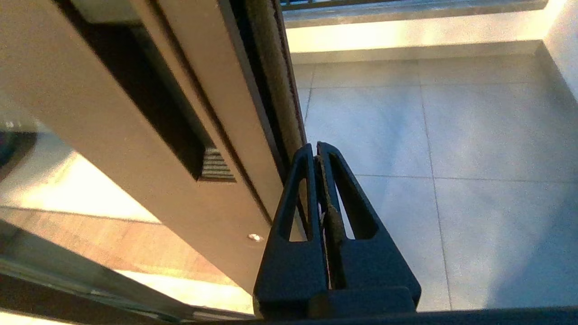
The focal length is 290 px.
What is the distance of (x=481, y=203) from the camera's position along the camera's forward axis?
3.555ft

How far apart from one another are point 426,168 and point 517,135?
41.5cm

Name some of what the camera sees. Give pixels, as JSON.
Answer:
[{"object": "recessed handle", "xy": [180, 135]}]

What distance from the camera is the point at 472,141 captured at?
1228 mm

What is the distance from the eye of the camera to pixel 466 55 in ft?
4.91

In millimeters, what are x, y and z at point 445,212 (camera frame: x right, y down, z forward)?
(578, 186, 1087)

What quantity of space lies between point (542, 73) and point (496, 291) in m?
1.07

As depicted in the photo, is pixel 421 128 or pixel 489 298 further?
pixel 421 128

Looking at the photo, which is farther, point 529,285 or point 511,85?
point 511,85

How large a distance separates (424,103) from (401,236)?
2.230 ft

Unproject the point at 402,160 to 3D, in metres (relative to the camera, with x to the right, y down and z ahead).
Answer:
(0.472, -0.012, 1.237)

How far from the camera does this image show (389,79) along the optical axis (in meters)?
1.50

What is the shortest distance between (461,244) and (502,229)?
16.0 cm

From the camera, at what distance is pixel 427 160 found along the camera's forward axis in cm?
121.6

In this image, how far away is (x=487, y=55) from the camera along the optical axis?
147.2 cm

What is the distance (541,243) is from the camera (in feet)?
3.20

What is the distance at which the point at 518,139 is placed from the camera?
1195mm

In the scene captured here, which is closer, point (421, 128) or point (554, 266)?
point (554, 266)
